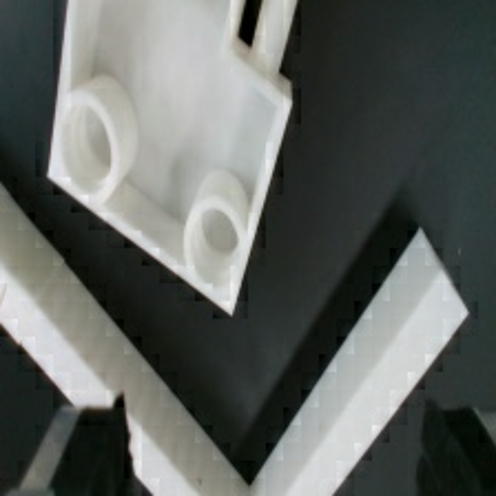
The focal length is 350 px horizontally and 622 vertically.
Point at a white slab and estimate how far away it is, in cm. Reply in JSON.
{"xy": [169, 127], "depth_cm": 19.1}
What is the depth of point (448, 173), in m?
0.189
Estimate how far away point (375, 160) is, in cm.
19.0
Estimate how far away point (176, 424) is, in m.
0.222
